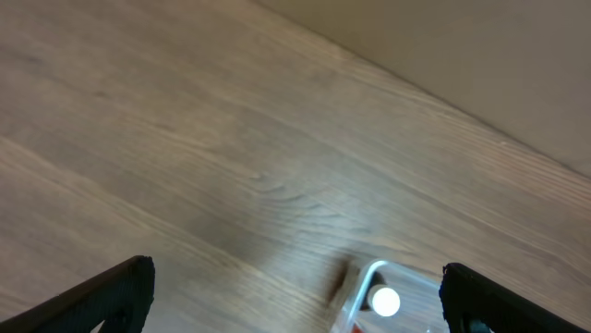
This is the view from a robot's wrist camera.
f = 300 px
Question: What's the left-right and up-down distance between where the gripper is pointing and the white cap? (Unit: inches)
Answer: 3.7 inches right, 7.8 inches down

Question: After a 10 inches push forward along its pointing axis, is the end effector still shy of the white cap? Answer yes or no.
Answer: no

